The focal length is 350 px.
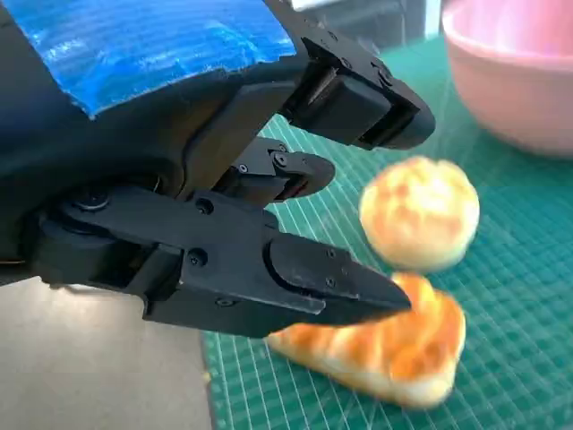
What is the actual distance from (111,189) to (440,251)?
18.1 cm

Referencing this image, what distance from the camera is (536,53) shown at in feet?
1.078

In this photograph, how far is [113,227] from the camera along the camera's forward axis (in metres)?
0.060

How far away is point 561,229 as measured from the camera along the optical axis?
0.736 feet

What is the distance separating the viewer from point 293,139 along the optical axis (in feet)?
1.202

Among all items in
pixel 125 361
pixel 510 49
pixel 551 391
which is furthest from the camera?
pixel 510 49

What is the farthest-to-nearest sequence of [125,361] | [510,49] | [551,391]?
[510,49]
[125,361]
[551,391]

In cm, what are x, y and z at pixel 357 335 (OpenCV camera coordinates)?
(3.5, 5.6, 16.7)

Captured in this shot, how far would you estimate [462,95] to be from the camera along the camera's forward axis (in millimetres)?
277

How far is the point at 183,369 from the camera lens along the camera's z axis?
0.217m

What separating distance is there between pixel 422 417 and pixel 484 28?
0.319 metres

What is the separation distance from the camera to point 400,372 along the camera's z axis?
0.511ft

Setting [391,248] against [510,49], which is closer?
[391,248]

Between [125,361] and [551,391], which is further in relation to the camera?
[125,361]

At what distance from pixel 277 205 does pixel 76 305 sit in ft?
0.582

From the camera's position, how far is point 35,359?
246 mm

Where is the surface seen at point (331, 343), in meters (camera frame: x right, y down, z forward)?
(0.023, 0.062, 0.172)

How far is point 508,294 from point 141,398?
0.743 ft

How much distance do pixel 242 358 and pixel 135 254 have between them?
6.44 inches

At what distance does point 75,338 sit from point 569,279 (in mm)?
324

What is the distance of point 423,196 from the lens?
0.199m

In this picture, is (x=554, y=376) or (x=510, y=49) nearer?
(x=554, y=376)

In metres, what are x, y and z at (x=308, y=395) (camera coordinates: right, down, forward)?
(0.013, 0.096, 0.189)
